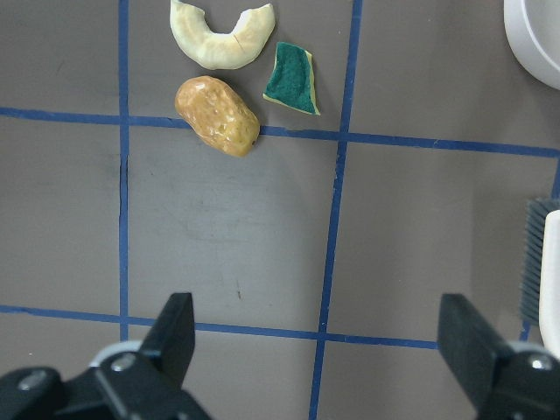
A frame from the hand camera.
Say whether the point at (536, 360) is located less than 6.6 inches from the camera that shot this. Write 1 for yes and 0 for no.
1

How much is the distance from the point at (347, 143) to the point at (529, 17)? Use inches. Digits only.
8.8

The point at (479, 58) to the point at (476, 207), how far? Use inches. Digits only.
6.2

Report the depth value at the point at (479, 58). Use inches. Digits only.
16.6

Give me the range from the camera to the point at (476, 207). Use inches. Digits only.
17.5

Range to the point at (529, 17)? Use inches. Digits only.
16.3

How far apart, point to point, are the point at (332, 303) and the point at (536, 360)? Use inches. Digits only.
14.6

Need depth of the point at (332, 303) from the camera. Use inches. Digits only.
18.2

